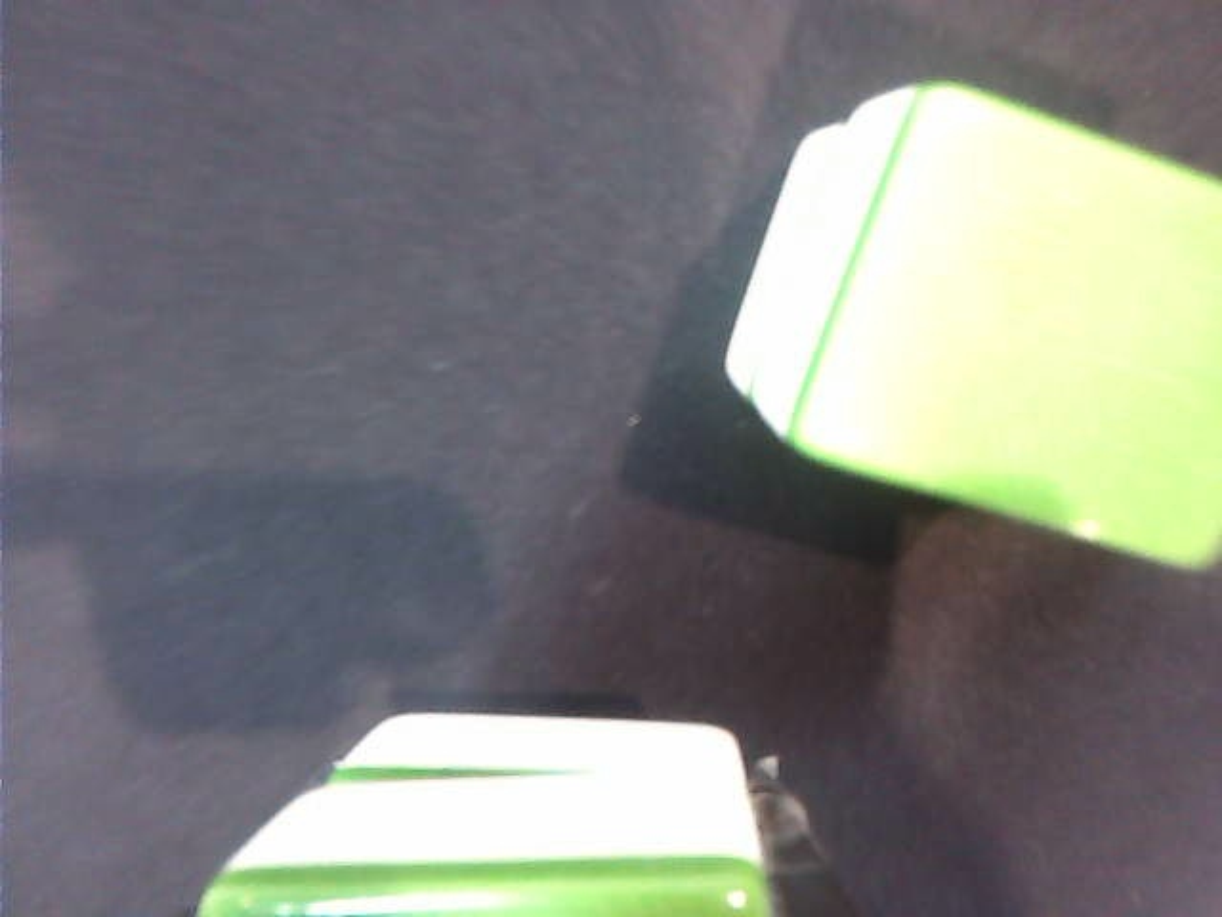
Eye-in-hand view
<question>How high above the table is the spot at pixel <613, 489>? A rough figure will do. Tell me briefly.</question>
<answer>It's 0 cm up.</answer>
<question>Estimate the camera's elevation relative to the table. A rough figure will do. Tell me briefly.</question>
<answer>It's 12 cm up.</answer>
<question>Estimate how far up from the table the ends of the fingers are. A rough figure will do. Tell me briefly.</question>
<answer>The tips are 4 cm up.</answer>
